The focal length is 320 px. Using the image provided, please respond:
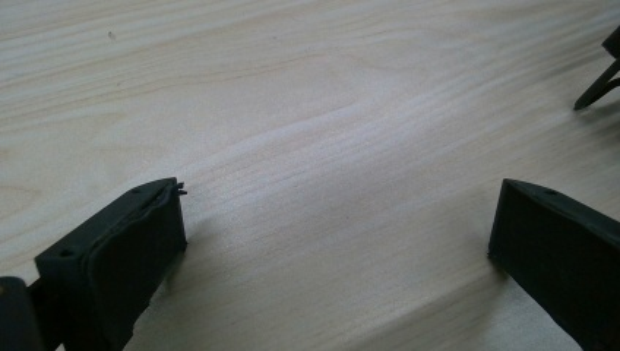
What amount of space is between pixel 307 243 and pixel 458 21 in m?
0.120

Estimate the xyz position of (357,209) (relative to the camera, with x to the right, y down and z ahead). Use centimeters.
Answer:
(1.6, 1.1, 10.5)

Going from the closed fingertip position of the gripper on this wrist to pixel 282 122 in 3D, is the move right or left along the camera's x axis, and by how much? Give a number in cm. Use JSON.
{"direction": "left", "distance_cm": 2.0}

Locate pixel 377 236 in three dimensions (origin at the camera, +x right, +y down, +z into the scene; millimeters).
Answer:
(22, 19, 102)

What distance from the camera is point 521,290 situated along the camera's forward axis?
9.6cm

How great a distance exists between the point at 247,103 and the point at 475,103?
89 mm

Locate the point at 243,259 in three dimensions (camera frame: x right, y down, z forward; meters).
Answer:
(-0.021, 0.026, 0.099)

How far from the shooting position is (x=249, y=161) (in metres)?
0.112

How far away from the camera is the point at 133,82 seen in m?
0.126

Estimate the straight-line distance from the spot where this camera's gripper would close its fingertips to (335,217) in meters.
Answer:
0.011

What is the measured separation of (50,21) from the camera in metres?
0.141

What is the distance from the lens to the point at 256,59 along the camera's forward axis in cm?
13.2

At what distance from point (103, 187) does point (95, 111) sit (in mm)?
33

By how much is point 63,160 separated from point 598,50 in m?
0.218

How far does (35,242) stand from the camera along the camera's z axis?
0.100 metres

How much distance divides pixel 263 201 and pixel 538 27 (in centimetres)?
14.3

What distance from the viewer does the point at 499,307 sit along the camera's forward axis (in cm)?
9.4

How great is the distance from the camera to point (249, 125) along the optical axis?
0.389 feet

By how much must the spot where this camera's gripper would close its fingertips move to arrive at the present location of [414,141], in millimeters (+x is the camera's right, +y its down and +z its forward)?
(29, -20, 3)

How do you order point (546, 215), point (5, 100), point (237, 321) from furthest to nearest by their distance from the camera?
point (5, 100), point (237, 321), point (546, 215)

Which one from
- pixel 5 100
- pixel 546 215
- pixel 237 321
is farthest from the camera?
pixel 5 100

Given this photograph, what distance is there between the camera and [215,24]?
14.0 cm

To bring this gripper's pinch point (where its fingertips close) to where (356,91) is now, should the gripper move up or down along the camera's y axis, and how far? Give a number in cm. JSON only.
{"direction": "up", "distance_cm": 4.1}

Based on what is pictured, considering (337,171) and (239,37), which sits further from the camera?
(239,37)

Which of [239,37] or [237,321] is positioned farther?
[239,37]

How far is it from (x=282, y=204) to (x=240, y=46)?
0.073m

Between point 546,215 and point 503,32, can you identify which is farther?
point 503,32
